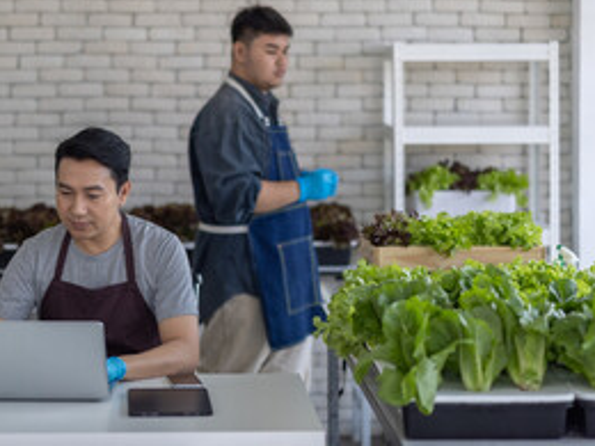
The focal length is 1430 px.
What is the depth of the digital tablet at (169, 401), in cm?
378.1
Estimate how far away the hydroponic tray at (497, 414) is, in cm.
333.2
